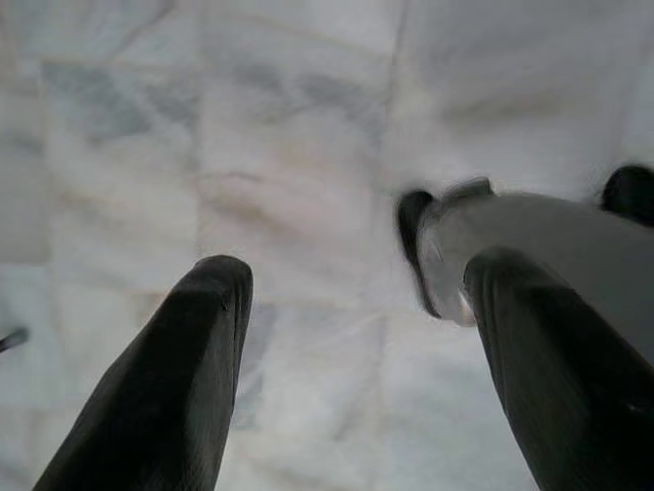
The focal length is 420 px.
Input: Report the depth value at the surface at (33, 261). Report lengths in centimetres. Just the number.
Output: 77.2
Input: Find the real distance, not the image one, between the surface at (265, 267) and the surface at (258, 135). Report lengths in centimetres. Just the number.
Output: 20.7
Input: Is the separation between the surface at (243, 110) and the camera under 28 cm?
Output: no
